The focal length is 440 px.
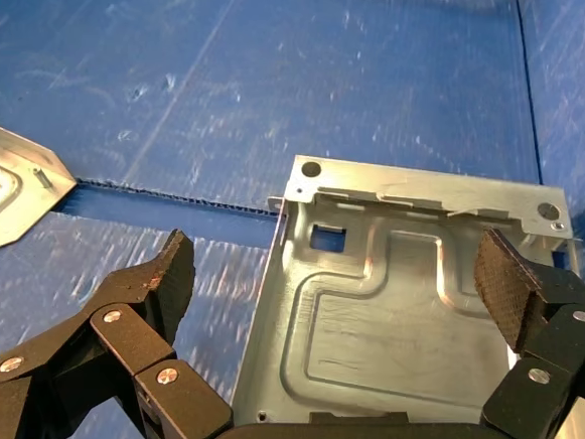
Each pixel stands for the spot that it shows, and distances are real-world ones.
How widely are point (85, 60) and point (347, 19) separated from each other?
18.3 centimetres

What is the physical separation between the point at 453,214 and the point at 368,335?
6.8 centimetres

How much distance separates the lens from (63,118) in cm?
26.0

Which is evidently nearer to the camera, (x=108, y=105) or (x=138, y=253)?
(x=138, y=253)

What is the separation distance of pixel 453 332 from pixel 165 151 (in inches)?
6.77

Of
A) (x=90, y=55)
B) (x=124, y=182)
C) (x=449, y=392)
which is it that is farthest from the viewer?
(x=90, y=55)

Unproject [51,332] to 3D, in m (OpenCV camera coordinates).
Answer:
(-0.053, 0.025, 0.098)

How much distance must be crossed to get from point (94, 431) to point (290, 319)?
8.3 centimetres

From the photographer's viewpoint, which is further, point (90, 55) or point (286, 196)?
point (90, 55)

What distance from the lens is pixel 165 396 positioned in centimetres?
7.7

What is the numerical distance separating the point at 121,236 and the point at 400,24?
0.238 metres

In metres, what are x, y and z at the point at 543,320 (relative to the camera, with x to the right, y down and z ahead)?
(0.063, 0.025, 0.108)

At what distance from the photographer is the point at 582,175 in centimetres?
19.9

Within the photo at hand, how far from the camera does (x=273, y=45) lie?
0.298m

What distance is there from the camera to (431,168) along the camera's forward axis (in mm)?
232

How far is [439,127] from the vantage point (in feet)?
0.818

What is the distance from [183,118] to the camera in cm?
25.8

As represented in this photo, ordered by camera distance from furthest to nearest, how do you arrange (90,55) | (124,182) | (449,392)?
(90,55) → (124,182) → (449,392)

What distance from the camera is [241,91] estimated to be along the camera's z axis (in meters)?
0.271

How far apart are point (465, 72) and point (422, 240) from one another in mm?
139

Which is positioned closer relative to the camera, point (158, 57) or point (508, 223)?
point (508, 223)

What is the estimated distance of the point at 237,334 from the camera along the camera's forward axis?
18.2 cm

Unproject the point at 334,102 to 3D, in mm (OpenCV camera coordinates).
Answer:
(26, -70, 263)
